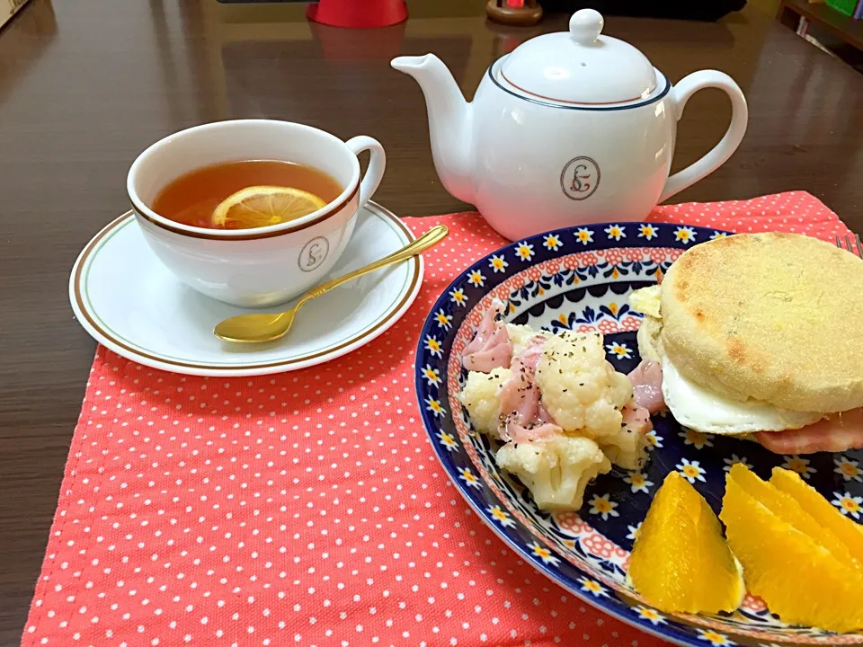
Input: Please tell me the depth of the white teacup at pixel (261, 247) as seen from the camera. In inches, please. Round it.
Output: The camera is 16 inches from the white teacup at pixel (261, 247).
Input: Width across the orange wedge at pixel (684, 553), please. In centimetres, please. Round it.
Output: Best guess: 4 centimetres.
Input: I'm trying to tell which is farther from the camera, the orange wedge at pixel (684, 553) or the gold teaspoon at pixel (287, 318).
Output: The more distant is the gold teaspoon.
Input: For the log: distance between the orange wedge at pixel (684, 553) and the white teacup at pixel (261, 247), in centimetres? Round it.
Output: About 21 centimetres, straight-line.
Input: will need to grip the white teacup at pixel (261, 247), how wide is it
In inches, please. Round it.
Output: About 4 inches, judging by the image.
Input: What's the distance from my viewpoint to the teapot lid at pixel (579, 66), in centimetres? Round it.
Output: Looks like 45 centimetres.
